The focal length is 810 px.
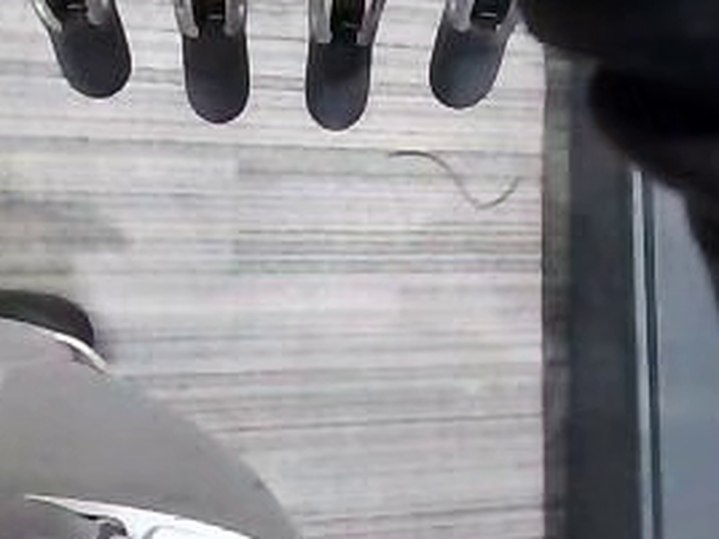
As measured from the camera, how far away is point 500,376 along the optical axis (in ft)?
2.134

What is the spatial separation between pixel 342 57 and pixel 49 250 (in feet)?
1.417

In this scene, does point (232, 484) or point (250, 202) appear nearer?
point (232, 484)

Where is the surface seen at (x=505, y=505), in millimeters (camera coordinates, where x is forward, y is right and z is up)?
(652, 116, -189)

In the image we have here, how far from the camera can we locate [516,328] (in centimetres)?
65.6

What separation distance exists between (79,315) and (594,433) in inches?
15.57

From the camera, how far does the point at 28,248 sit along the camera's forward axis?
0.539 meters

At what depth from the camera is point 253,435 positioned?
0.585 m

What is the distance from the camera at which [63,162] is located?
0.548m

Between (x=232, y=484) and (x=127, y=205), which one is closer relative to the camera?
(x=232, y=484)

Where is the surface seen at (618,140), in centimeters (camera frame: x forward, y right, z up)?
(8.1, 2.5, 1.2)

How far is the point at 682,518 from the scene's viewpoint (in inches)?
22.45

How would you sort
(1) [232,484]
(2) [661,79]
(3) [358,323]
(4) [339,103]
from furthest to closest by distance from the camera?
(3) [358,323] > (1) [232,484] > (4) [339,103] > (2) [661,79]

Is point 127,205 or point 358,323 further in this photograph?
point 358,323

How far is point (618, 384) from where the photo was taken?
1.937 ft

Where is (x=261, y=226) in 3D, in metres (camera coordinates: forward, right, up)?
(0.592, -0.071, 0.031)

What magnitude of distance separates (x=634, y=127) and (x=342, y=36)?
3.67 inches

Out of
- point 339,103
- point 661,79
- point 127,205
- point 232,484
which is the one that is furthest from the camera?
point 127,205

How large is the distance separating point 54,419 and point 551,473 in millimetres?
522

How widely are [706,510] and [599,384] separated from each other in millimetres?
110

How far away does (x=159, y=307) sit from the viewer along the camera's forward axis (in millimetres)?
566

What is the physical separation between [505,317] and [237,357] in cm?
21.7

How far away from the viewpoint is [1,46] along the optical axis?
0.538 metres
